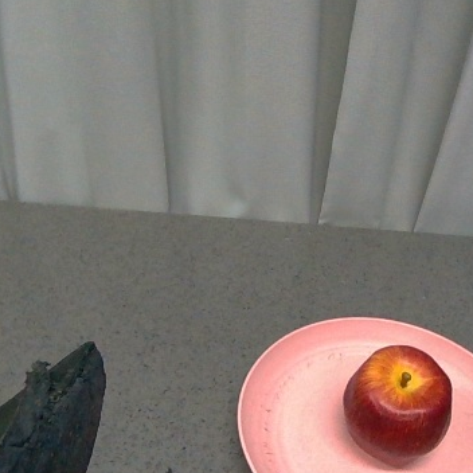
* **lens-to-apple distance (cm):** 36.9
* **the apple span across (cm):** 8.1
